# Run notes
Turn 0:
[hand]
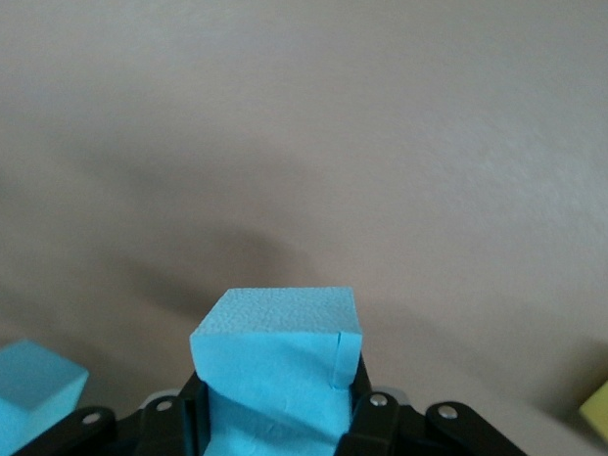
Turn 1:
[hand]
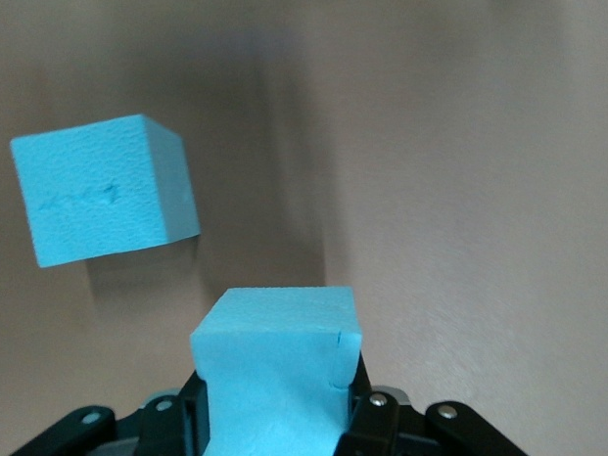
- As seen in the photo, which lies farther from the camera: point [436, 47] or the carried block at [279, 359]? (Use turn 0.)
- point [436, 47]
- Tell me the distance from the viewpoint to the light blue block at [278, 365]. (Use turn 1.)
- 4.8 inches
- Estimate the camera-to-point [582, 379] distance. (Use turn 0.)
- 9.9 inches
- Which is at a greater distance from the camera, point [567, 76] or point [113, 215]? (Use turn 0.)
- point [113, 215]
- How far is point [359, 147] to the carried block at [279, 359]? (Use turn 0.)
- 6.4 inches
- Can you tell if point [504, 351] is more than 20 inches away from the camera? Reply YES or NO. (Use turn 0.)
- NO
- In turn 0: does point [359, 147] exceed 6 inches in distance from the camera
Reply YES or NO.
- YES
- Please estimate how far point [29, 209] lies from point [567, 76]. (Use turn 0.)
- 14.8 inches
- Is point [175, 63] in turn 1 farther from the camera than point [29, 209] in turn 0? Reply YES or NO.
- NO
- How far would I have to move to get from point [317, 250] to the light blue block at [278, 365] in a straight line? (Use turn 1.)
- 4.3 inches
